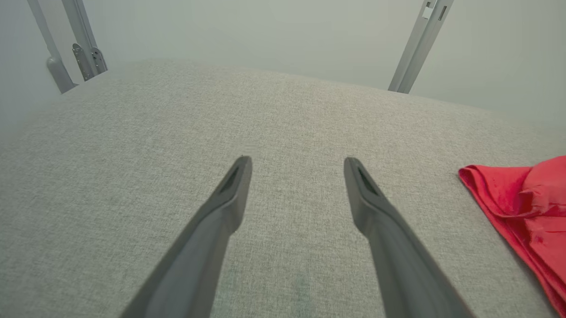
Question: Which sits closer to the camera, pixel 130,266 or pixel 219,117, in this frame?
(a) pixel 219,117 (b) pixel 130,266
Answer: b

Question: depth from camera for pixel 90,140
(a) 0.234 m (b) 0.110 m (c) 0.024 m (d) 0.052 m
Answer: a

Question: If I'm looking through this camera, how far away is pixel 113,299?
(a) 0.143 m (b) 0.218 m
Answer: a

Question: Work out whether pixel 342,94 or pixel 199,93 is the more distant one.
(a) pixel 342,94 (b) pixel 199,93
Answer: a

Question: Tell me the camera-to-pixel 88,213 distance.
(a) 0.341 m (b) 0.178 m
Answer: b

